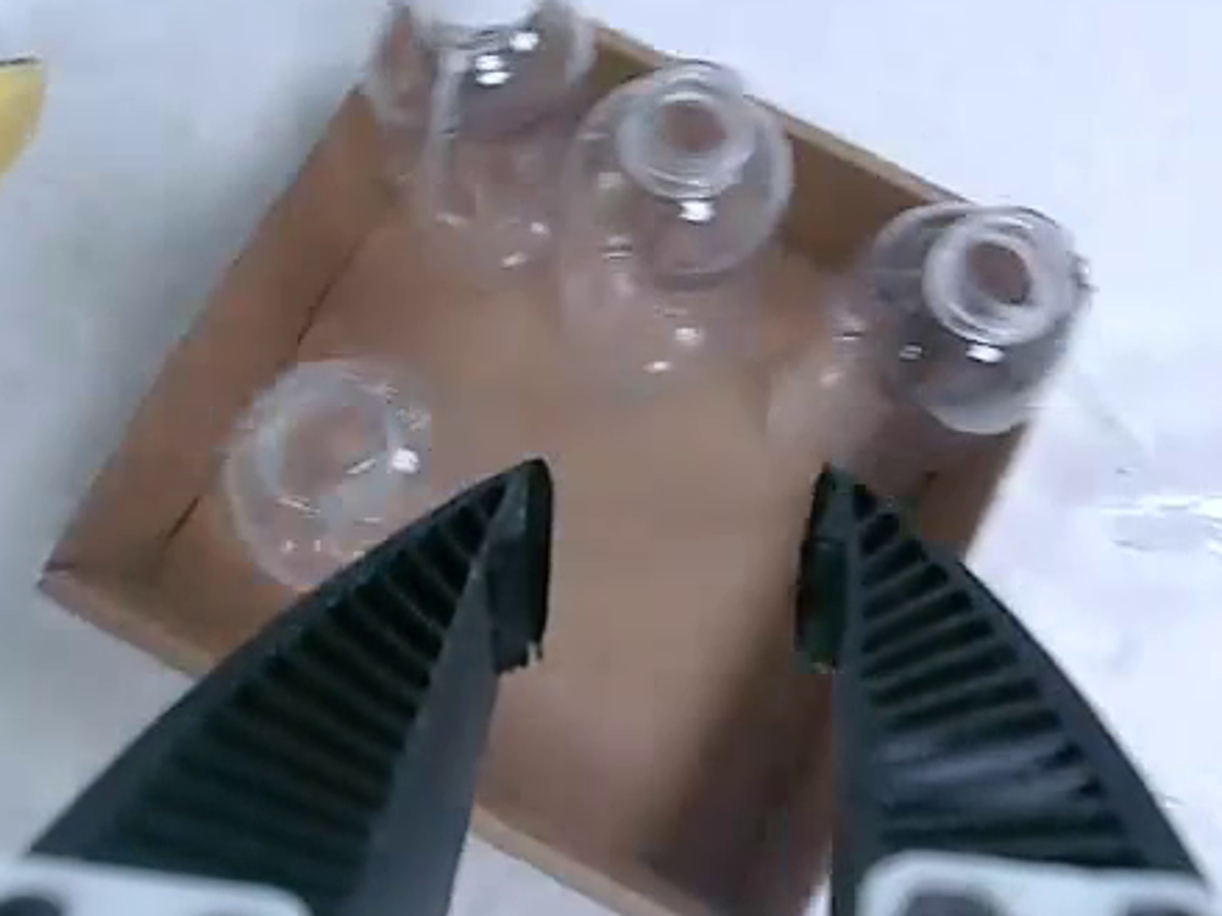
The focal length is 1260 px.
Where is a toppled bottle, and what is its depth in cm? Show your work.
Pixel: (947, 332)
Endpoints: (843, 282), (1030, 408)
Size in pixels = √((1030 - 843)² + (408 - 282)²) = 225 px
True size ≈ 3.9 cm
Depth = focal length · true size / size in pixels = 1260 · 3.9 / 225 = 21.8 cm
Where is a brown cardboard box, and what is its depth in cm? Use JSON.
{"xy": [655, 772], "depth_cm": 27.8}
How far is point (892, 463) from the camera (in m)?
0.30
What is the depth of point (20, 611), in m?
0.29
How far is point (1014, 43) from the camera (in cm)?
33.6
